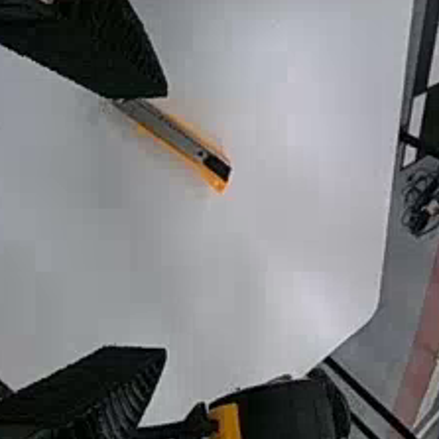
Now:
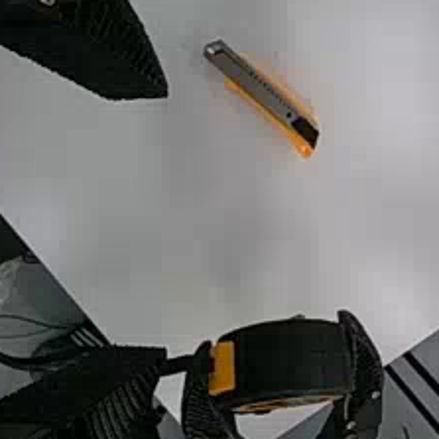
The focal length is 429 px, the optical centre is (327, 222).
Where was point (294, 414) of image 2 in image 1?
hidden
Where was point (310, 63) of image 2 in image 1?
[219, 104]
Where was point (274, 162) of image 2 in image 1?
[188, 197]
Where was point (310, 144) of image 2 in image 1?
[222, 179]
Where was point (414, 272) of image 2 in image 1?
[328, 285]
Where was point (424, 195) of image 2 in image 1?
[332, 215]
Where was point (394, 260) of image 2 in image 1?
[309, 276]
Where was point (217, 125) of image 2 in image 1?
[129, 167]
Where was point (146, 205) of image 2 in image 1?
[56, 252]
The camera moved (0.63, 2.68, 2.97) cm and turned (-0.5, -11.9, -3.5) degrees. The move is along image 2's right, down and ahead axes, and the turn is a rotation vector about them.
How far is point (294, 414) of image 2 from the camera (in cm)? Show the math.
Same point in image 1: hidden, so can't triangulate
Depth by eye ≈ 77.7 cm
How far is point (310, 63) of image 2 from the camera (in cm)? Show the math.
Same point in image 1: (219, 104)
Lens distortion: small
With the camera's turn undone = (219, 104) rotated by (0.5, 11.9, 3.5) degrees = (317, 100)
Disparity in y = 100 − 63 = 37 px
Pixels from centre = 100 − 222 = -122 px
Depth = (focal length × move down − pixels from centre × move ahead) ÷ disparity = (429 × 2.68 − (-122) × 2.97) ÷ 37 = (1149.72 − (-362.34)) ÷ 37 = 1512.06 ÷ 37 = 40.9 cm
